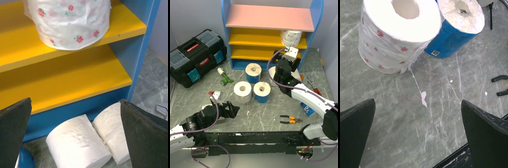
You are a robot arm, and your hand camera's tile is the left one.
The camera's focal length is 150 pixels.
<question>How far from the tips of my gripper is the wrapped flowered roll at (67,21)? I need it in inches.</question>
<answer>4 inches</answer>
